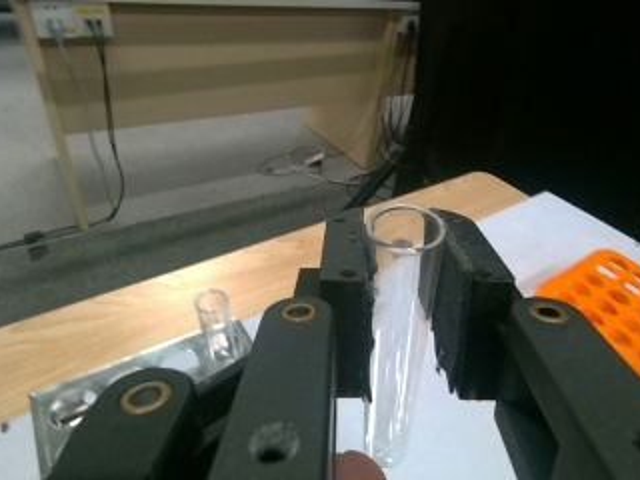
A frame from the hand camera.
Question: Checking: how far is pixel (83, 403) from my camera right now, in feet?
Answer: ~0.7 ft

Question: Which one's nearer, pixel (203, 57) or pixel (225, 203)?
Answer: pixel (203, 57)

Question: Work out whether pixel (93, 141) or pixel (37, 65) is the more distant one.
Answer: pixel (93, 141)

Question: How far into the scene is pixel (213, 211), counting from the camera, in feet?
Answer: ~5.5 ft

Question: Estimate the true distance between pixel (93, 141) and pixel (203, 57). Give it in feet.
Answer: ~1.5 ft

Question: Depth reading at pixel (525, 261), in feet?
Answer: ~1.4 ft

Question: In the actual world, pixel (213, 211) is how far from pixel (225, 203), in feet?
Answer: ~0.2 ft

